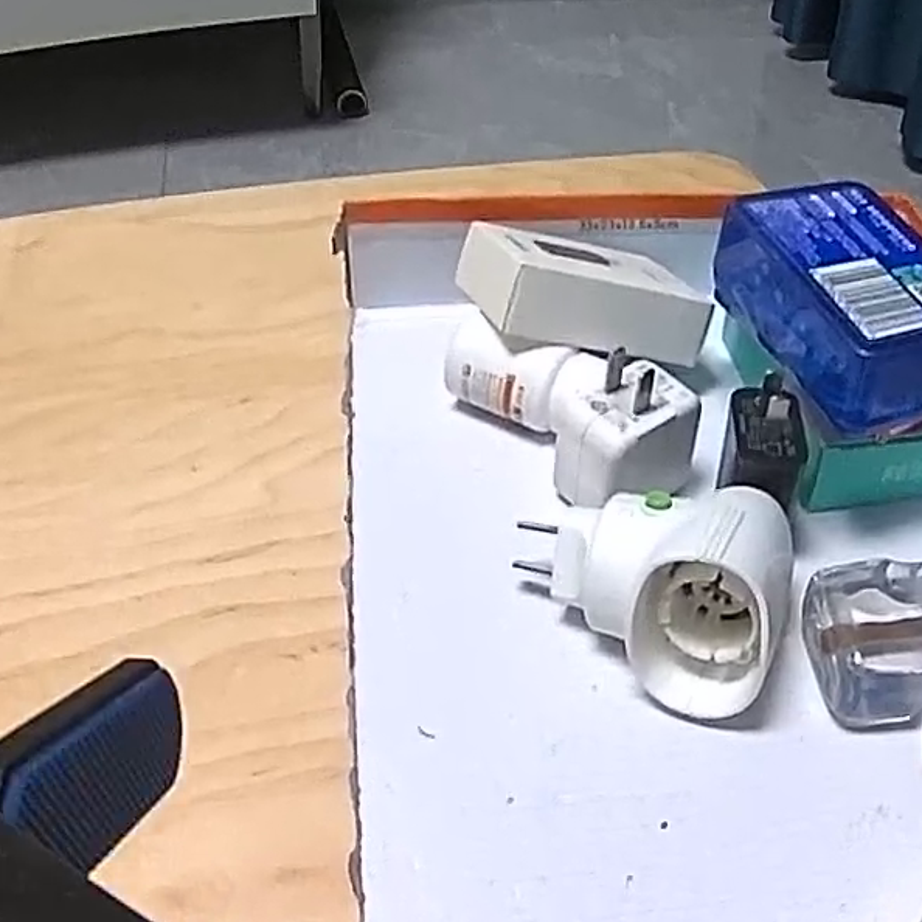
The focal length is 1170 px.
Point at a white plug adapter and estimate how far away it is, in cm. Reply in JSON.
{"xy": [679, 581], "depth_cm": 28.3}
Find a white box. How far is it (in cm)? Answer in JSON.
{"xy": [540, 287], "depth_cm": 34.1}
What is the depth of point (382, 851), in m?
0.253
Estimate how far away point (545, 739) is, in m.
0.278
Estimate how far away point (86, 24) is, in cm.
107.4
